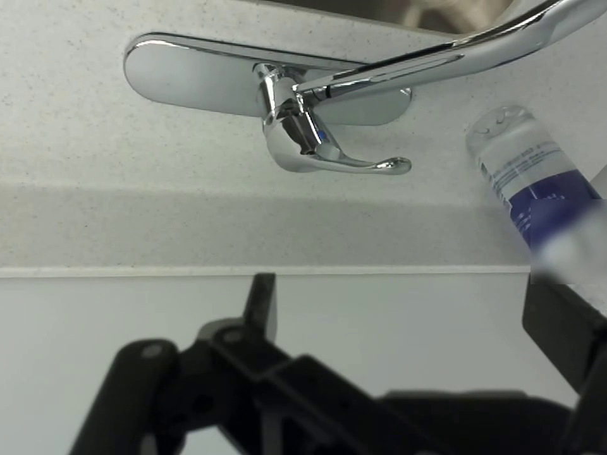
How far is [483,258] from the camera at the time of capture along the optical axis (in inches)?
20.82

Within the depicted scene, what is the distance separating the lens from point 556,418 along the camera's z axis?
8.8 cm

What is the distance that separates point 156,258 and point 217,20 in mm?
210

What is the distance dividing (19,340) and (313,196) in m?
0.311

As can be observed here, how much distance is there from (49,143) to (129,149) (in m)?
0.067

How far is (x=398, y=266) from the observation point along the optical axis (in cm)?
48.8

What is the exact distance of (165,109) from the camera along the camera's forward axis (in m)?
0.412

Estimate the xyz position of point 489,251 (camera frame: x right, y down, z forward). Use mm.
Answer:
(218, 29, 542)

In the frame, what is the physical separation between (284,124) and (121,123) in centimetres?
16.1

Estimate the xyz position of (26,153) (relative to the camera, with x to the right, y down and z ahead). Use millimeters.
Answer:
(-249, -66, 420)

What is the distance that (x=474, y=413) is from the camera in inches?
3.55

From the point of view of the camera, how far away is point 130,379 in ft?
0.324

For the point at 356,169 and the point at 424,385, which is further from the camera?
the point at 424,385

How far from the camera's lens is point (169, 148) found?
0.445 metres

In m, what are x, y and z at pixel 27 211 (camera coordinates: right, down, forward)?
(-0.252, -0.015, 0.426)

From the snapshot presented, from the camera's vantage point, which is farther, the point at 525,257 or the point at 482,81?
the point at 525,257

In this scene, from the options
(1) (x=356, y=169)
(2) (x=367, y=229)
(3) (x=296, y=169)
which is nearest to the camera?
(1) (x=356, y=169)

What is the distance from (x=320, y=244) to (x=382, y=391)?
0.532 feet

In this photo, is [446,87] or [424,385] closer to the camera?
[424,385]

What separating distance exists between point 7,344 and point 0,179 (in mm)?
166

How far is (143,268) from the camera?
0.416m

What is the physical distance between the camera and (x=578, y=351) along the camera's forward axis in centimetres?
12.8

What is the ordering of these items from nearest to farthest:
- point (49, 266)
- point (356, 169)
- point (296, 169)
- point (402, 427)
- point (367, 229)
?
1. point (402, 427)
2. point (356, 169)
3. point (296, 169)
4. point (49, 266)
5. point (367, 229)
